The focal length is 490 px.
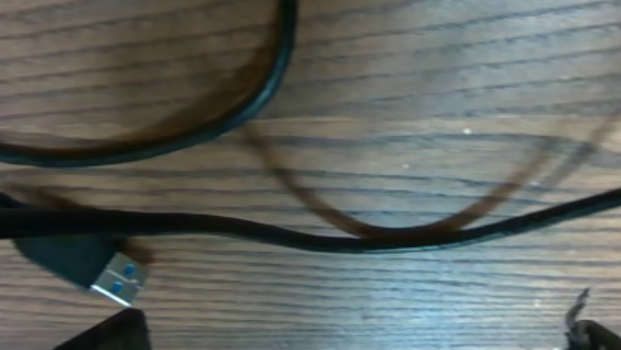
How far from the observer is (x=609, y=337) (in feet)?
0.26

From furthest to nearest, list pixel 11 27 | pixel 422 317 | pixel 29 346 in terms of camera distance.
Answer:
1. pixel 29 346
2. pixel 422 317
3. pixel 11 27

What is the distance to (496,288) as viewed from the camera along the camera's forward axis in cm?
15.1

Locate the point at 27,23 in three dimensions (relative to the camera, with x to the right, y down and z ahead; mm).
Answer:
(-73, -39, 134)

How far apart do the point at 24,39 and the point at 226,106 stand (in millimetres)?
55

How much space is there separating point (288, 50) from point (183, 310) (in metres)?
0.09

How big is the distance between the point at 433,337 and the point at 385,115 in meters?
0.08

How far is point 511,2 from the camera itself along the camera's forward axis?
0.382ft

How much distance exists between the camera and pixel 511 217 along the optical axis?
0.14 meters

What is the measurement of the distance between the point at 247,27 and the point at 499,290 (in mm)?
109

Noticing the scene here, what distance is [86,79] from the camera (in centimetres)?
13.9

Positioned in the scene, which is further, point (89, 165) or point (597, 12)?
point (89, 165)

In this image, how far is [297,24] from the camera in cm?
12.5

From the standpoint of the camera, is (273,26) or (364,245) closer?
(273,26)

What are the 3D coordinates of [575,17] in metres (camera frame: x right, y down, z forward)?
(0.066, -0.040, 0.116)

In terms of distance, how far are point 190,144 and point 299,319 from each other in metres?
0.07

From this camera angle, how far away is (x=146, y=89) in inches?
5.42

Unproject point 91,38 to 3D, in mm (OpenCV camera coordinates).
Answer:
(-57, -36, 134)

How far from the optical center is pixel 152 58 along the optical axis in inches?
5.27

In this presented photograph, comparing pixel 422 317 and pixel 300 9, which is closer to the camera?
pixel 300 9

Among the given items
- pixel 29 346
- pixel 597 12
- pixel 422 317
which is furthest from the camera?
pixel 29 346

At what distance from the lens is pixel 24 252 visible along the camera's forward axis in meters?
0.15

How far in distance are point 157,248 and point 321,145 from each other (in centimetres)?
6.3
